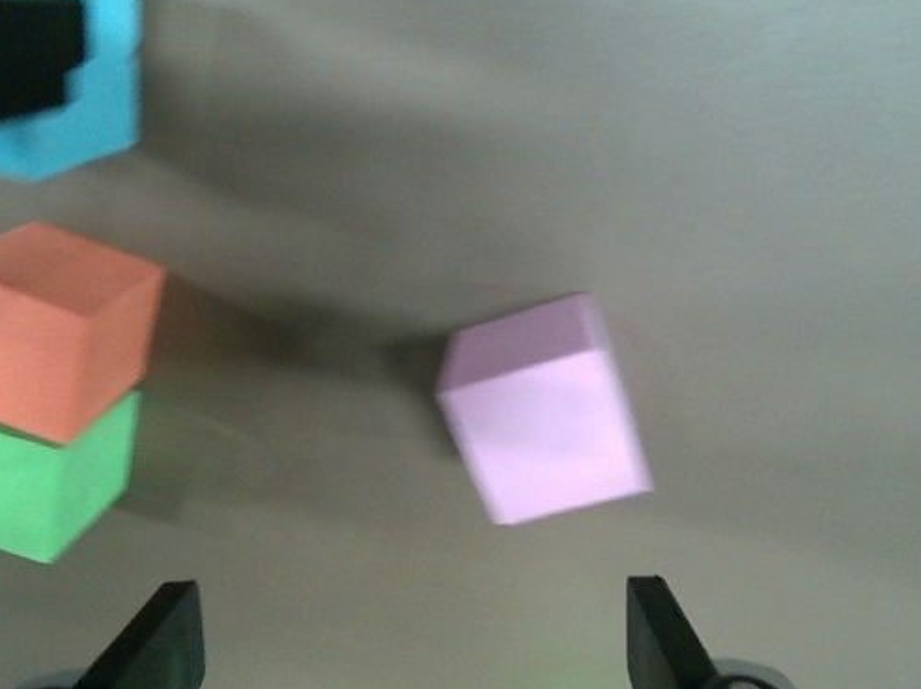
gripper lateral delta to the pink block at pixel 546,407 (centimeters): right: 4.1
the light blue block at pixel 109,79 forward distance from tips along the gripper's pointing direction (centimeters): 11.9
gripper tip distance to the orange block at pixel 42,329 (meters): 0.181
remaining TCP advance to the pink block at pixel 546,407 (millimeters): 98
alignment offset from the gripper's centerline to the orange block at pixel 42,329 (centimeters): left: 14.1, then up: 4.6
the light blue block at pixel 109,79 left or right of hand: left
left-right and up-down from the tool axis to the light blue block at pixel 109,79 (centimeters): left: 11.9, then up: 13.8
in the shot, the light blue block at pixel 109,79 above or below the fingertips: above
